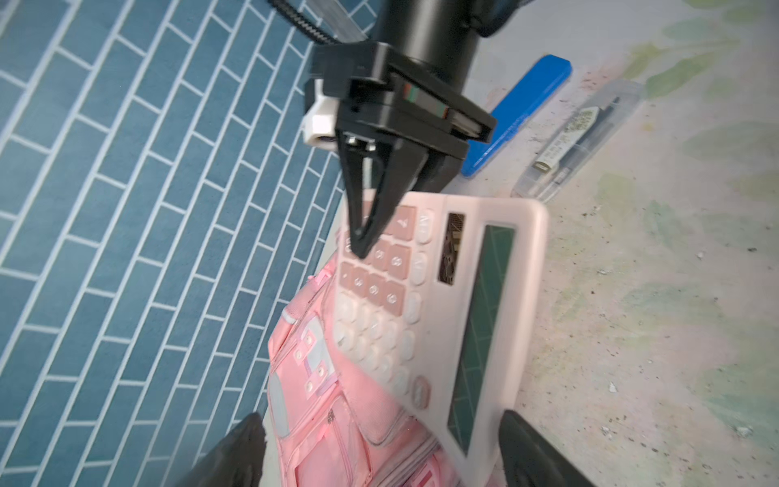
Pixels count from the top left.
The gripper's vertical error to the pink calculator near (442, 295), expressed in its own frame, is 0.019 meters up.
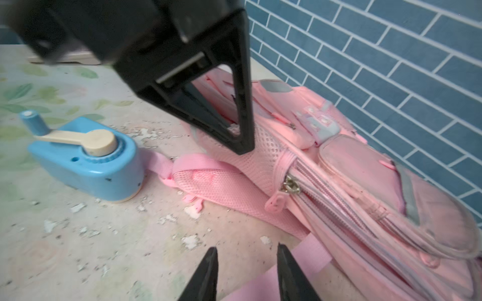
The gripper's vertical error to the blue hand-crank sharpener near (86, 158), expressed in its own frame, is 0.012 meters up.
